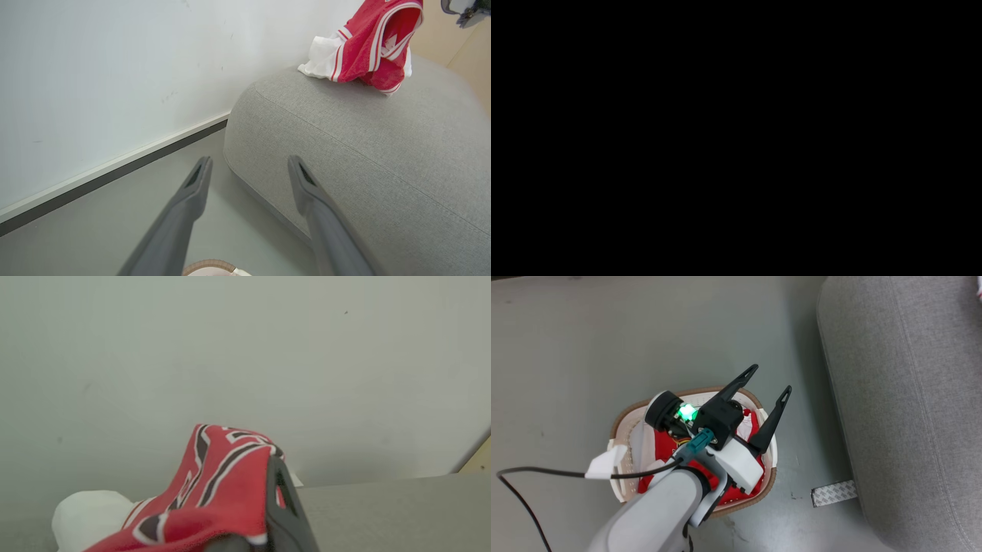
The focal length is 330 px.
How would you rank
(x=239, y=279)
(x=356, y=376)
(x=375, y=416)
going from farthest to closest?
(x=375, y=416) > (x=356, y=376) > (x=239, y=279)

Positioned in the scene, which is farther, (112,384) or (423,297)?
(423,297)

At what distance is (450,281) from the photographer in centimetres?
51.0

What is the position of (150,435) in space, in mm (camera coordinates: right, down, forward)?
(-144, 32, 498)

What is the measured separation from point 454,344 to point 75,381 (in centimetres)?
63.5

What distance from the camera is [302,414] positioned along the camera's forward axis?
0.572m

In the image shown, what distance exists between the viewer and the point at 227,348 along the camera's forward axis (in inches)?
18.12

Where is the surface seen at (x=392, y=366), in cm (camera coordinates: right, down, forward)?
(26.3, -8.7, 57.4)

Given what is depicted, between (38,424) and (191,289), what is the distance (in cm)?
26.4

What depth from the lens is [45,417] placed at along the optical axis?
432 mm

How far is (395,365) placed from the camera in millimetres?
575

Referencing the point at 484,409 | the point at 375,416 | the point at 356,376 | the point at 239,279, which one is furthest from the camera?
the point at 484,409

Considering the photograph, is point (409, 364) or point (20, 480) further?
point (409, 364)

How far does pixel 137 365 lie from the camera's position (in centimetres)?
43.4

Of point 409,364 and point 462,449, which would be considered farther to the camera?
point 462,449

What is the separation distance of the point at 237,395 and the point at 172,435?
0.119 m

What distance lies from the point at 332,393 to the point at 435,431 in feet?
1.149

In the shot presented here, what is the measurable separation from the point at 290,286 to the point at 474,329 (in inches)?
15.49

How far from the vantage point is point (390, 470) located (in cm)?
76.9

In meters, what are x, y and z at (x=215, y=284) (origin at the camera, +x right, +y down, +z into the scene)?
(-0.035, -0.157, 0.410)

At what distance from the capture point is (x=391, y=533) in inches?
13.77

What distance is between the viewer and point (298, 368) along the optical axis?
1.691ft

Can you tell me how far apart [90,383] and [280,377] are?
26.7 centimetres
